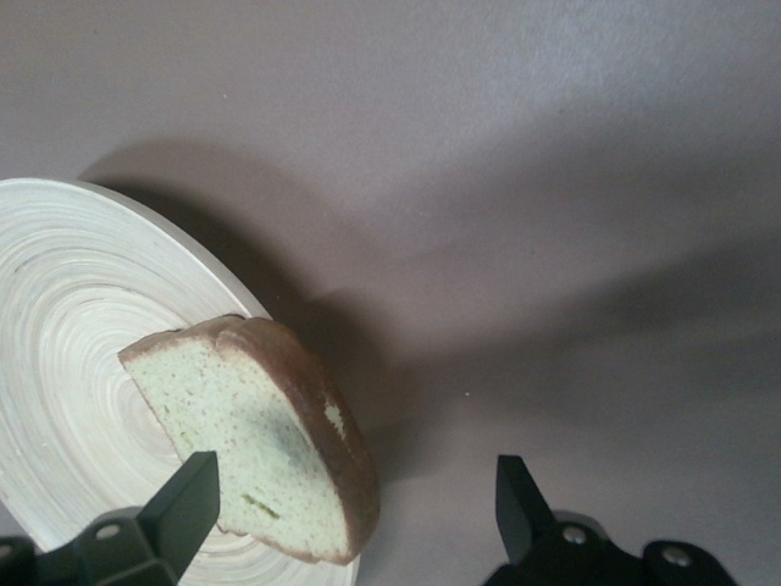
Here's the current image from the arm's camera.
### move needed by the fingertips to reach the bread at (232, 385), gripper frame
left: 5.1 cm, up: 2.3 cm, forward: 2.1 cm

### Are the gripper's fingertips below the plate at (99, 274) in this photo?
yes

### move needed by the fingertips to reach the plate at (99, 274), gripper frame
left: 14.3 cm, up: 6.1 cm, forward: 9.2 cm

